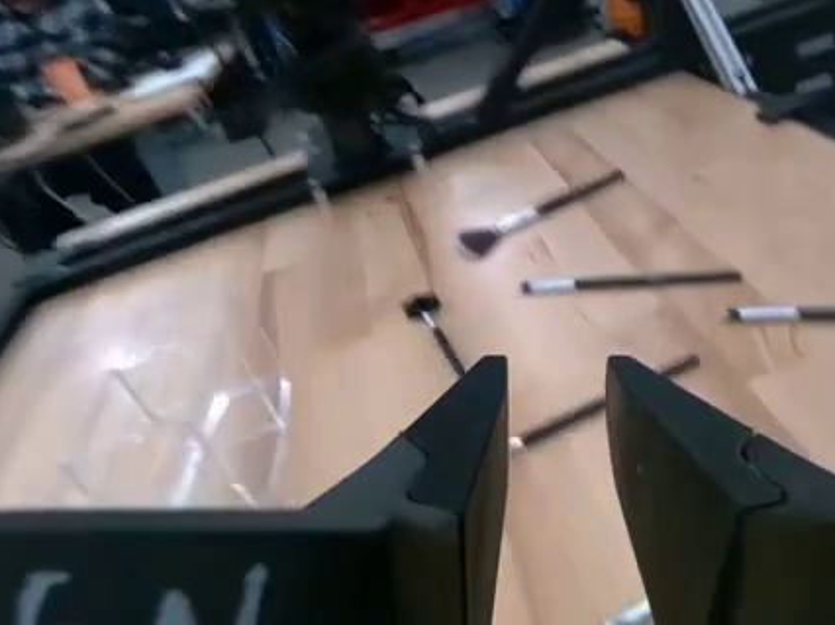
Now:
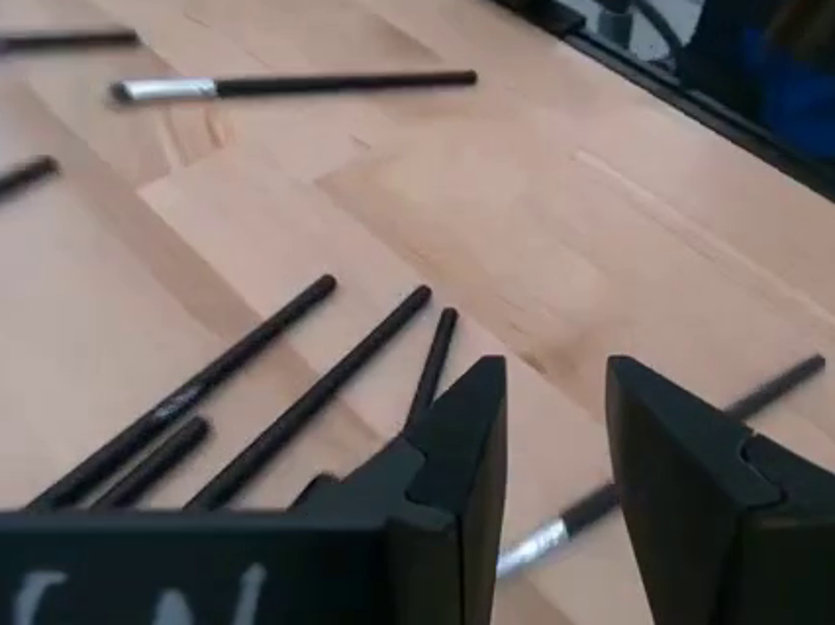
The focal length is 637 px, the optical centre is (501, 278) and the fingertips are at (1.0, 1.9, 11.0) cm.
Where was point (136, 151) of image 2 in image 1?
[745, 355]
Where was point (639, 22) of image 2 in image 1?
out of view
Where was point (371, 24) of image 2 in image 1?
out of view
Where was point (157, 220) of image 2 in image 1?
[761, 403]
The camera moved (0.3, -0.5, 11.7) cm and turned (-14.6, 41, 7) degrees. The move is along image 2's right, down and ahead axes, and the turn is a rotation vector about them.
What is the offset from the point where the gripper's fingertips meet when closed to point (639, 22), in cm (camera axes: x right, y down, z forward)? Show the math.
Same point in image 1: out of view, so can't triangulate
Depth by eye ≈ 29.4 cm
Right of the camera ≈ 6.5 cm
Down from the camera ≈ -11.9 cm
Offset = (right, down, depth) − fingertips = (6.5, -11.9, 29.4) − (1.0, 1.9, 11.0) = (5.5, -13.8, 18.4) cm
If I closed now, would that point be between the fingertips? no
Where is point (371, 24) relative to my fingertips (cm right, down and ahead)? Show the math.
Same point in image 1: out of view, so can't triangulate
Depth by eye ≈ 29.0 cm
Right of the camera = (x − centre x) × depth / focal length = (371 − 501) × 29.0 / 637 = -5.9 cm
Down from the camera = (y − centre y) × depth / focal length = (24 − 278) × 29.0 / 637 = -11.6 cm
Offset = (right, down, depth) − fingertips = (-5.9, -11.6, 29.0) − (1.0, 1.9, 11.0) = (-6.9, -13.5, 18.0) cm
If I closed now, would that point be between the fingertips? no
